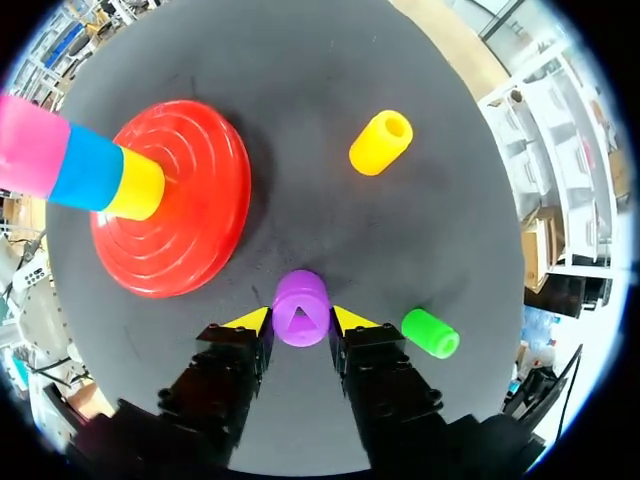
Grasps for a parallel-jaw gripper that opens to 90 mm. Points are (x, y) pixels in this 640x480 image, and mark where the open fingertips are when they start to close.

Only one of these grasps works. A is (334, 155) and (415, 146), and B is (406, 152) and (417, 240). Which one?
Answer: A

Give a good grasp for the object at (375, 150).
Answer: [[349, 125], [401, 171]]

